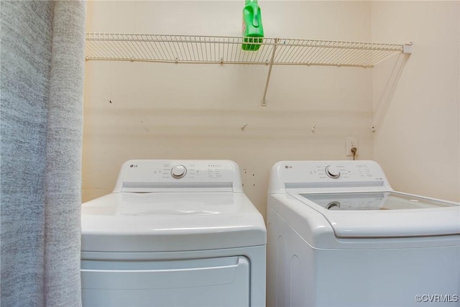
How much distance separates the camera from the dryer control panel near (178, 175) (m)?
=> 1.089m
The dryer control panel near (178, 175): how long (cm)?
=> 54.5cm
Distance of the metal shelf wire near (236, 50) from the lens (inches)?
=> 52.5in
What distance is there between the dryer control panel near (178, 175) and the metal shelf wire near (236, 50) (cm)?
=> 75.1cm
